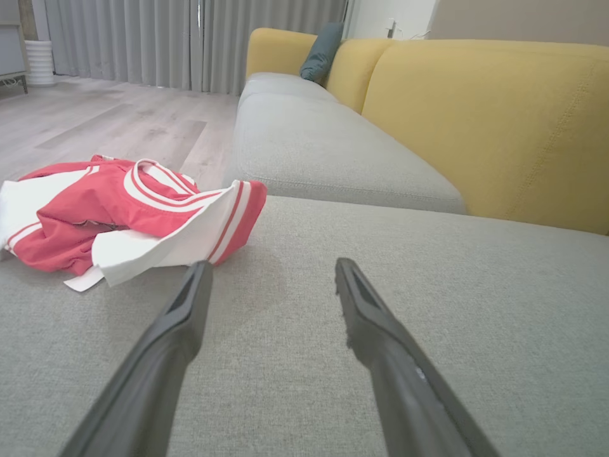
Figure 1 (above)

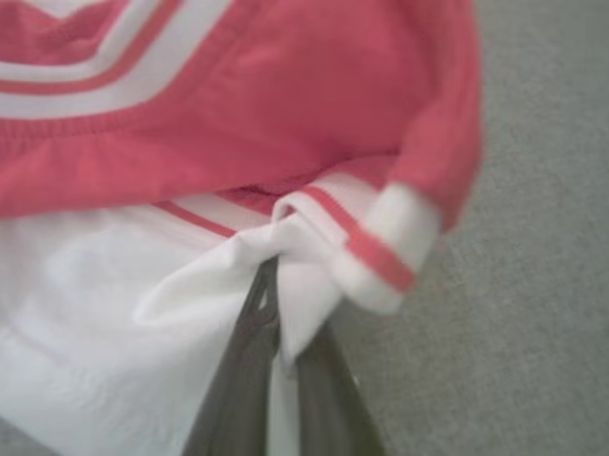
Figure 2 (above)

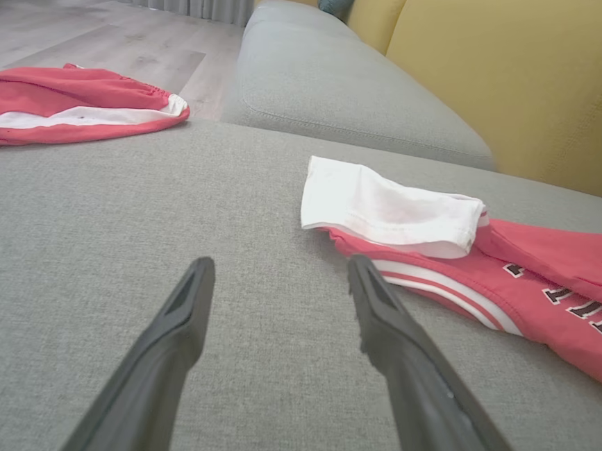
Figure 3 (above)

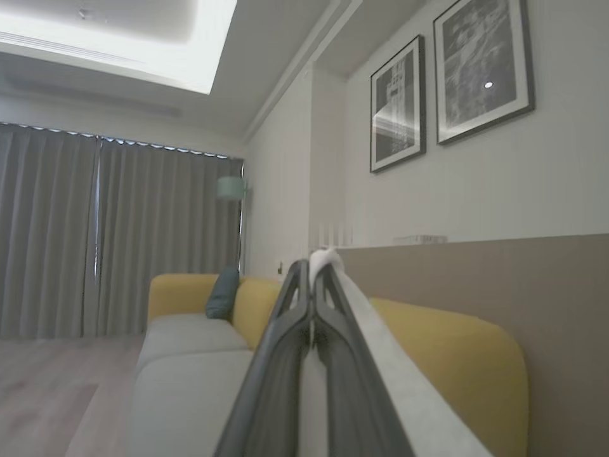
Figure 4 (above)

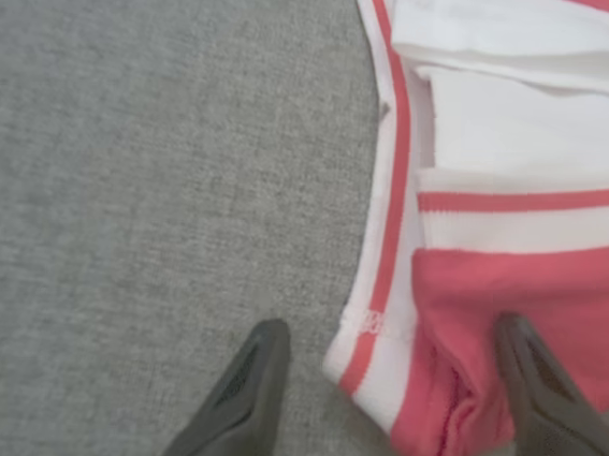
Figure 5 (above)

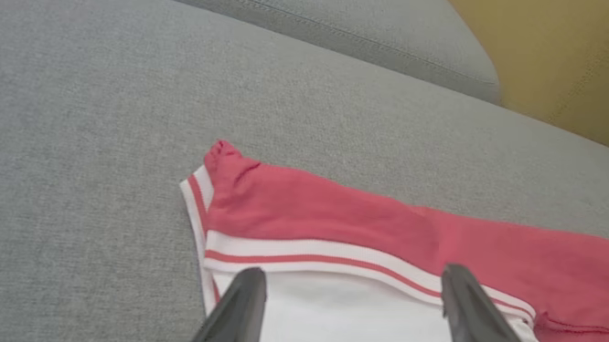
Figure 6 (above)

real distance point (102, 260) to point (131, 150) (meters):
0.07
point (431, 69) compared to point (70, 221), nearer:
point (70, 221)
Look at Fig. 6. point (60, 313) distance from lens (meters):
0.16
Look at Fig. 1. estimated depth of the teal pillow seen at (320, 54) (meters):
2.31
